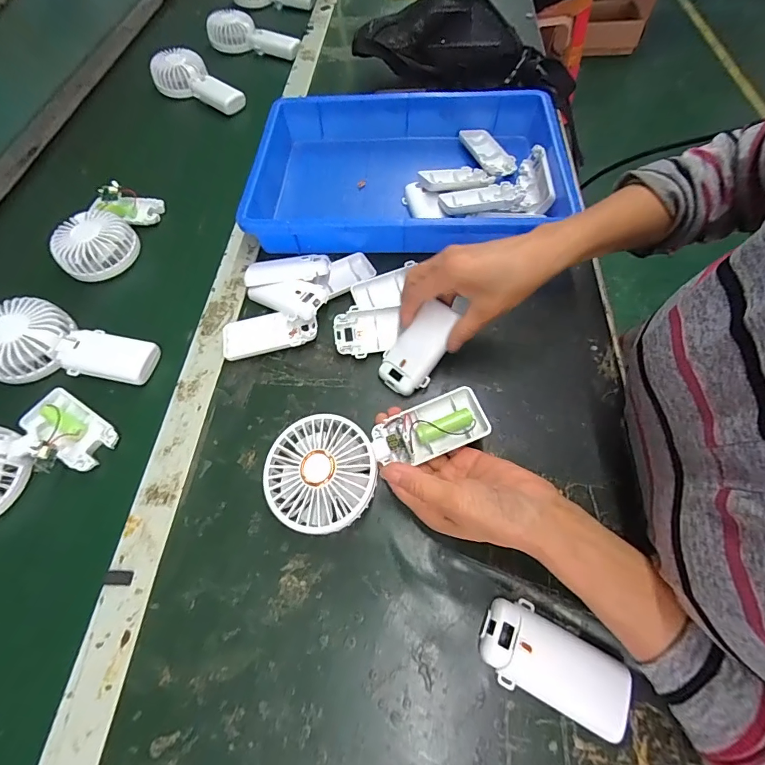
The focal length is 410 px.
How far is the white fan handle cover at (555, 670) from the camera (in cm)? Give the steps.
Edge pixels: (482, 626), (630, 705)
Physical size ≈ 11.4 cm
Size in pixels = √((630 − 482)² + (705 − 626)²) = 168 px
Depth = focal length × physical size ÷ size in pixels = 410 × 11.4 ÷ 168 = 27.8 cm
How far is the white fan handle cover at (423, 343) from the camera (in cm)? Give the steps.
Edge pixels: (444, 303), (392, 390)
Physical size ≈ 9.6 cm
Size in pixels = √((444 − 392)² + (390 − 303)²) = 101 px
Depth = focal length × physical size ÷ size in pixels = 410 × 9.6 ÷ 101 = 39.0 cm
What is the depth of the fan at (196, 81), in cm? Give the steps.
Edge pixels: (149, 66), (245, 96)
Physical size ≈ 16.9 cm
Size in pixels = √((245 − 149)² + (96 − 66)²) = 101 px
Depth = focal length × physical size ÷ size in pixels = 410 × 16.9 ÷ 101 = 68.6 cm
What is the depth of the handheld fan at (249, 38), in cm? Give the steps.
Edge pixels: (206, 30), (300, 41)
Physical size ≈ 17.7 cm
Size in pixels = √((300 − 206)² + (41 − 30)²) = 95 px
Depth = focal length × physical size ÷ size in pixels = 410 × 17.7 ÷ 95 = 76.4 cm
